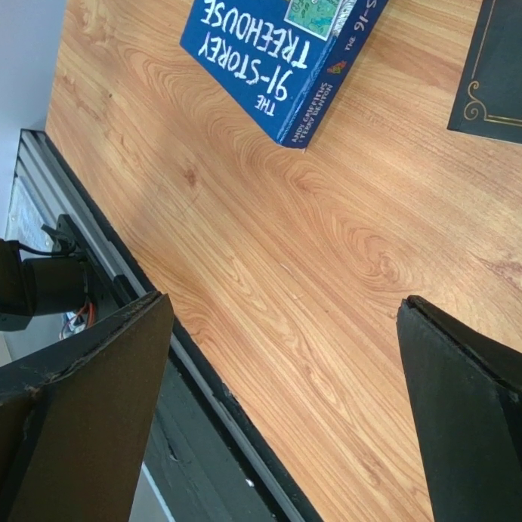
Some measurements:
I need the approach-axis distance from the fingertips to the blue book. 7.9 in
